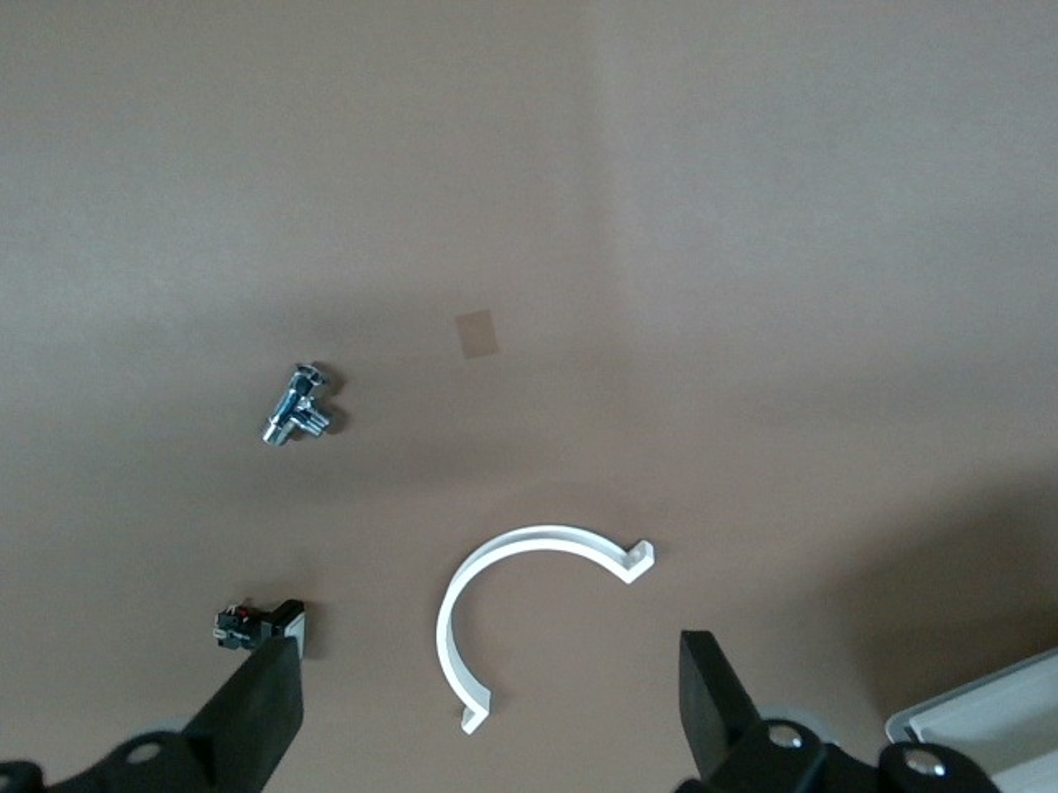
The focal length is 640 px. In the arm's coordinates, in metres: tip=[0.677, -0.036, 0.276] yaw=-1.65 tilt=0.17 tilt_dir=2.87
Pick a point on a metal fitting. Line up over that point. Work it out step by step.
Metal fitting: at (301, 405)
Going straight down, the gripper lands at: (531, 392)
Gap right in the image: about -0.153 m
Gap up in the image: about -0.003 m
Image right, in the arm's axes = (cos(yaw), sin(yaw)) = (cos(-1.65), sin(-1.65)) = (-0.079, -0.997)
Image up, in the arm's axes = (-sin(yaw), cos(yaw)) = (0.997, -0.079)
Move = gap right * image right + gap up * image up = -0.153 * (-0.079, -0.997) + (-0.003) * (0.997, -0.079) = (0.009, 0.153) m
Goal = tip + move = (0.677, -0.036) + (0.009, 0.153) = (0.686, 0.117) m
Distance to move = sqrt(0.009^2 + 0.153^2) = 0.153 m
Lined up before the move (within 0.02 m)? 0.153 >= 0.02, so no
